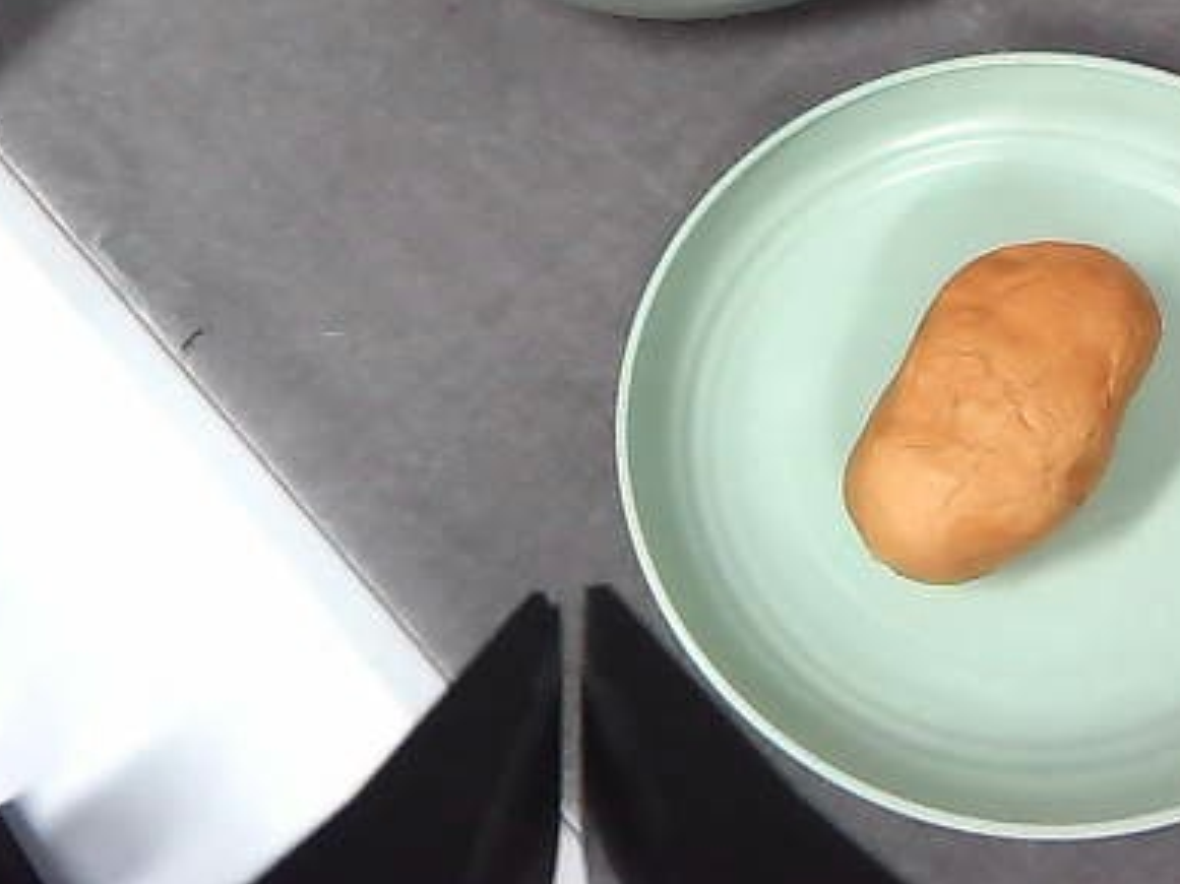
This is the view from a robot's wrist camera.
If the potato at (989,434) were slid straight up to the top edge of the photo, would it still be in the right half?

yes

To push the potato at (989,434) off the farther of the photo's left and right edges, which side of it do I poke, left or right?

right

